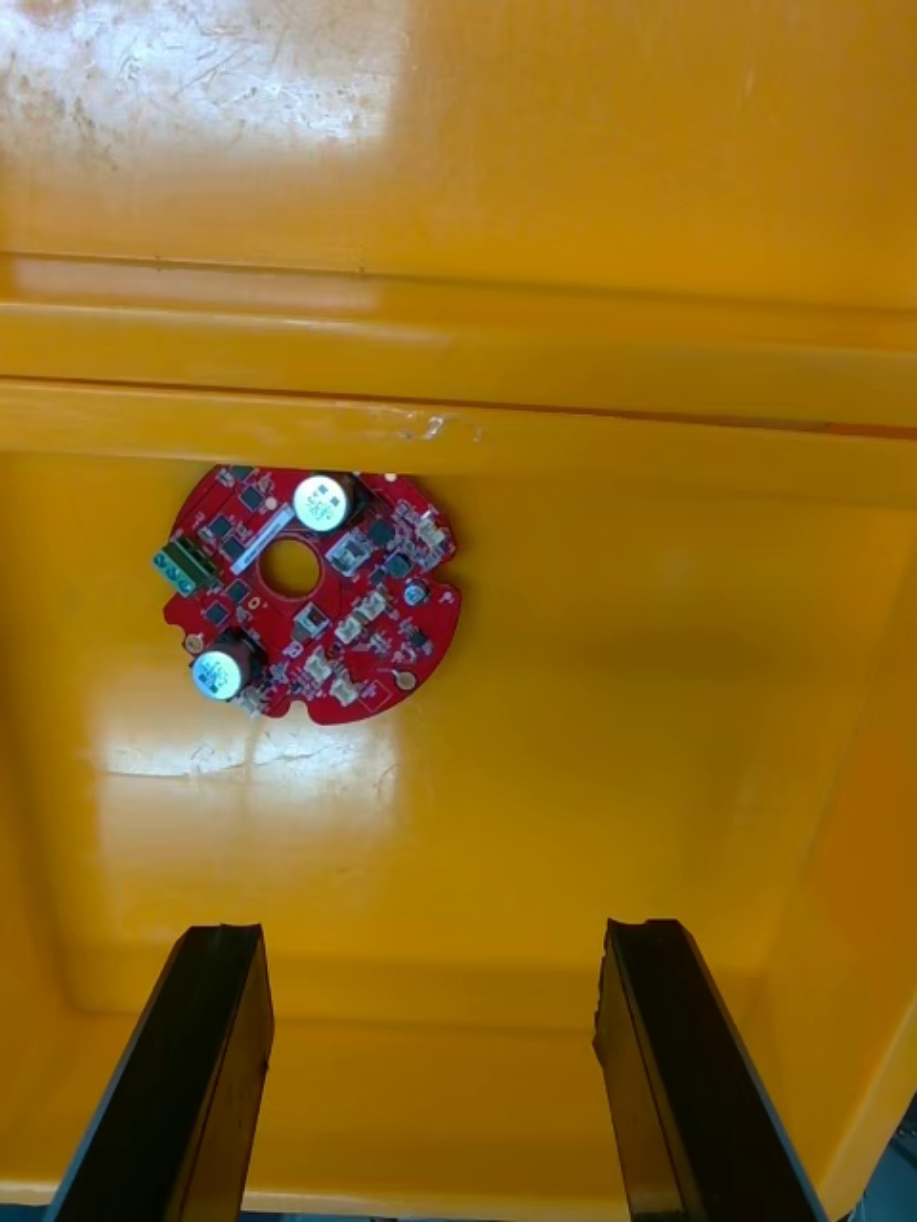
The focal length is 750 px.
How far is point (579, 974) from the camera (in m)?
0.316
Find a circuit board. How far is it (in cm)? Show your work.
Pixel: (377, 617)
Opposite edges: (172, 587), (458, 607)
Span in pixels = sqrt((458 - 172)^2 + (607 - 587)^2) = 287 px
Physical span ≈ 8.6 cm
Depth = focal length * physical span / span in pixels = 750 * 8.6 / 287 = 22.5 cm
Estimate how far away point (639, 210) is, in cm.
19.5
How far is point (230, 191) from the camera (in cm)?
19.5
